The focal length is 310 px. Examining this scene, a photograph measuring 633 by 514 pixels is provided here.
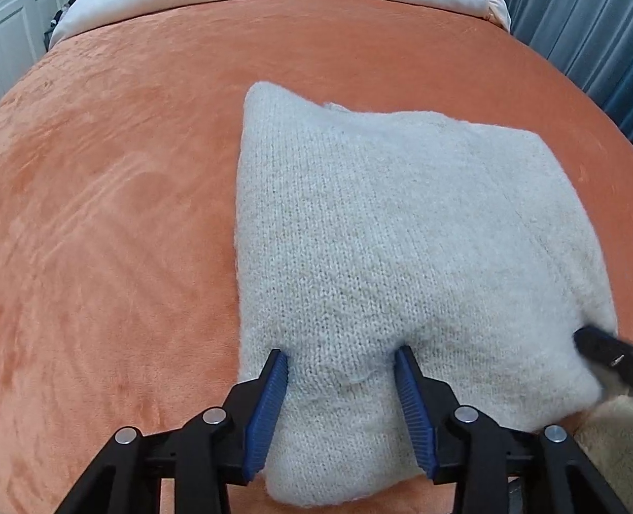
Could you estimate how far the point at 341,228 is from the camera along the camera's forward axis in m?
0.136

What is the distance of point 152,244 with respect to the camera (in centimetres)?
20.3

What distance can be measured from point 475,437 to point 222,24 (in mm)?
692

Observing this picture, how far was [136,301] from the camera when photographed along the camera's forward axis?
0.179m

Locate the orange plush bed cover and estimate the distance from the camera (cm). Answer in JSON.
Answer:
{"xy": [86, 250], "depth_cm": 19.5}

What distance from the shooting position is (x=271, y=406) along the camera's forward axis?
9.1 centimetres

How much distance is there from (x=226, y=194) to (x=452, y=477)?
22.6 centimetres

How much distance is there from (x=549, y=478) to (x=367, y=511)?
4.89 inches

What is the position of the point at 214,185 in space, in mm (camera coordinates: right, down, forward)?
(-81, -57, 235)

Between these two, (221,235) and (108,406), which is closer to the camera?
(108,406)

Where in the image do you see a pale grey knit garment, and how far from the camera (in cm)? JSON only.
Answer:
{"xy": [391, 250], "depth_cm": 13.1}

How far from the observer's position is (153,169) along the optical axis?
24.2cm

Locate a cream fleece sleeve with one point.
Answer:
[619,447]

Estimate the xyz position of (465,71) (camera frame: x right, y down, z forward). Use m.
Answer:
(0.256, -0.337, 0.440)

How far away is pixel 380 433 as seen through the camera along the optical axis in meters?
0.108

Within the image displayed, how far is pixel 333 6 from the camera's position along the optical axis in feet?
1.956

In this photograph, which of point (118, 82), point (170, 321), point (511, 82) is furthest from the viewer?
point (511, 82)

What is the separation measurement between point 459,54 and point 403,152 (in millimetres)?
542

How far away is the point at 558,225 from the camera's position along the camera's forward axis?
161mm
